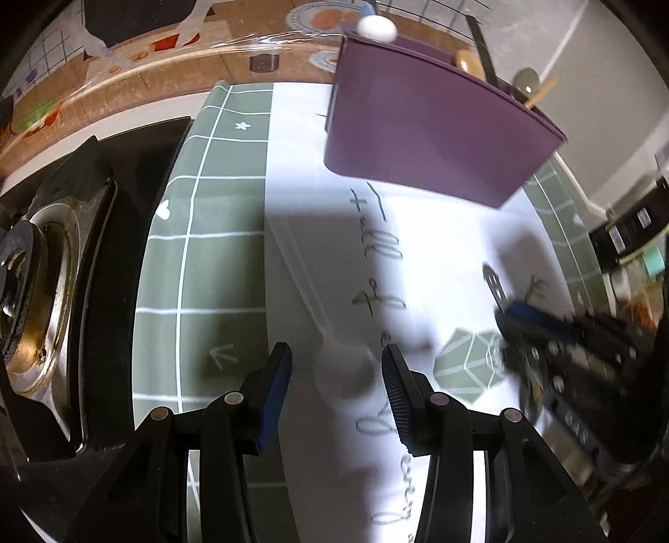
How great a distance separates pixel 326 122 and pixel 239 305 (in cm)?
18.2

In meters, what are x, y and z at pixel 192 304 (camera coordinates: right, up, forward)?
(-0.078, -0.012, 0.125)

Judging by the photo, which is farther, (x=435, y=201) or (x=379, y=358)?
(x=435, y=201)

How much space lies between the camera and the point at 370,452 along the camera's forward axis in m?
0.113

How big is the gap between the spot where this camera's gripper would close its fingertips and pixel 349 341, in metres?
0.010

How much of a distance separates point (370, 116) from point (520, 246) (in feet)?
0.601

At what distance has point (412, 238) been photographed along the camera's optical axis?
172 mm

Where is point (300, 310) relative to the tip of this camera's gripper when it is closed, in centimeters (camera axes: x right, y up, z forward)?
(-1.9, 2.0, 0.8)

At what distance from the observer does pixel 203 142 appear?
0.548 feet

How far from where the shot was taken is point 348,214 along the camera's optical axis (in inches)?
6.63

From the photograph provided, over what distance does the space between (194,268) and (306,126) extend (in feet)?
0.526

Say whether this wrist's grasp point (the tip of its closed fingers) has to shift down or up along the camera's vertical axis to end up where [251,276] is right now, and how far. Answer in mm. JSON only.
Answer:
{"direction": "up", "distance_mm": 38}

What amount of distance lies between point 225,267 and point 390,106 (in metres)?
0.137

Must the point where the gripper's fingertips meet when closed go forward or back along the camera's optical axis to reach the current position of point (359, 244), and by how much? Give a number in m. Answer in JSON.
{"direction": "forward", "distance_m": 0.031}

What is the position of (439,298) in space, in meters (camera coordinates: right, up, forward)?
(0.068, -0.011, 0.158)

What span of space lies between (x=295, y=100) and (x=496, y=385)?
1.024 ft

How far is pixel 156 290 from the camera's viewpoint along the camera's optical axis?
12.1cm

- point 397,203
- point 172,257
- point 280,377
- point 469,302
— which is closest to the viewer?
point 280,377

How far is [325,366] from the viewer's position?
12.9cm

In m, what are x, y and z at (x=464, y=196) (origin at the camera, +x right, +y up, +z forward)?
(0.114, 0.076, 0.197)

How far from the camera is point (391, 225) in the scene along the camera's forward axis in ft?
0.567

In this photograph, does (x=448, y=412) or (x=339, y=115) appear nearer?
(x=448, y=412)

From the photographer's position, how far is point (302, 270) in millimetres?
147

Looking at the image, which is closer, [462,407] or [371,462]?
[462,407]

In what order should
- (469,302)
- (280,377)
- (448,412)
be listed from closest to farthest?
(448,412), (280,377), (469,302)

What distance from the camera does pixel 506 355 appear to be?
5.93 inches

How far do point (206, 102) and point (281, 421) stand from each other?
280 millimetres
